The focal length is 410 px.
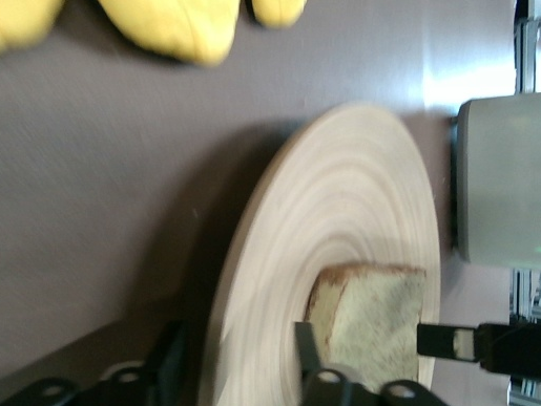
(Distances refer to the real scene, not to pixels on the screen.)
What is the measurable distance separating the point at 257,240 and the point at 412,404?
0.287ft

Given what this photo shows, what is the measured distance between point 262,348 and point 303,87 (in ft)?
0.511

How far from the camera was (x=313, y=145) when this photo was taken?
20.2cm

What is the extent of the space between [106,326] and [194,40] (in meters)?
0.114

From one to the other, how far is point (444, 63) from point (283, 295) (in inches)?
16.85

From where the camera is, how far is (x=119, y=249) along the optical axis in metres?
0.155

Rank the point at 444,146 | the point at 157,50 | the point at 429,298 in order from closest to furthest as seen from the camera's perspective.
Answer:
the point at 157,50 → the point at 429,298 → the point at 444,146

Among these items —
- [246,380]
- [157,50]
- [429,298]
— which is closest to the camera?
[157,50]

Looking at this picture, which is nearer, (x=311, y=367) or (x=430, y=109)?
(x=311, y=367)

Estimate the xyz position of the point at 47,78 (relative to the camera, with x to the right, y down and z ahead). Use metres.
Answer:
(-0.073, -0.041, 0.132)

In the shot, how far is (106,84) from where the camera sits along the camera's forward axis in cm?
14.9

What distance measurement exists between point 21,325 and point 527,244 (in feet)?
1.739

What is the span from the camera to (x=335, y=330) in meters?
0.224

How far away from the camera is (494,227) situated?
50.8 cm

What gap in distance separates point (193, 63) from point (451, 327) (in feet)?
0.839

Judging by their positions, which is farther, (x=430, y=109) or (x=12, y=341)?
(x=430, y=109)

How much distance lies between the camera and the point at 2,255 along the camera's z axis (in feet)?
0.403

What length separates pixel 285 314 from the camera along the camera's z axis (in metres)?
0.207

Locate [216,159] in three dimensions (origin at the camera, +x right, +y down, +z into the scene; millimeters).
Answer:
(-26, -21, 195)

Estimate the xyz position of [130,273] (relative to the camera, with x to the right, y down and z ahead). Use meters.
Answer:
(-0.055, 0.028, 0.159)

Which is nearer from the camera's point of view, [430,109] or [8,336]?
[8,336]

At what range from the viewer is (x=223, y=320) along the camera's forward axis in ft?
0.502

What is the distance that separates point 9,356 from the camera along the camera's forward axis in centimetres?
12.5
